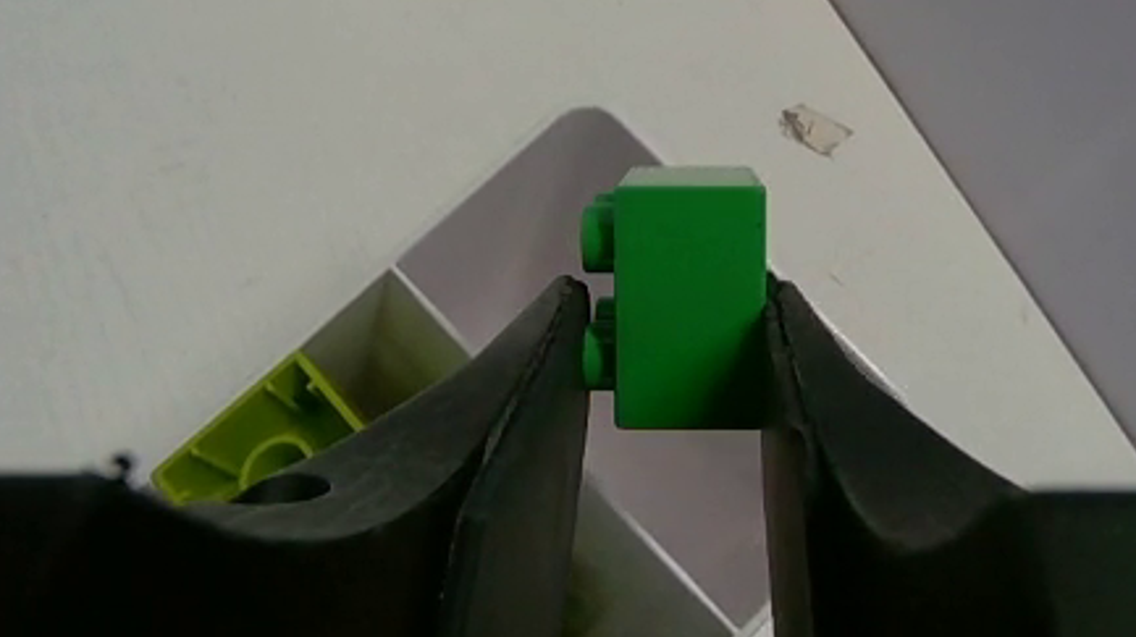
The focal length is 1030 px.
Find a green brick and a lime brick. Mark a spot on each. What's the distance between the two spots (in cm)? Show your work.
Green brick: pixel (688, 281), depth ~ 12.8 cm
Lime brick: pixel (274, 446), depth ~ 18.2 cm
Difference in the image plane ~ 8.3 cm
Depth difference = 18.2 - 12.8 = 5.4 cm
Straight-line distance = sqrt(difference in the image plane**2 + depth difference**2) = sqrt(8.3**2 + 5.4**2) = 9.9 cm
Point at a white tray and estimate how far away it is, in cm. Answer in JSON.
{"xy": [491, 234], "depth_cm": 21.8}
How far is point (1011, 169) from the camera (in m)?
0.408
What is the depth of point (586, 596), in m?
0.206
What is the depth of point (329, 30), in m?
0.356
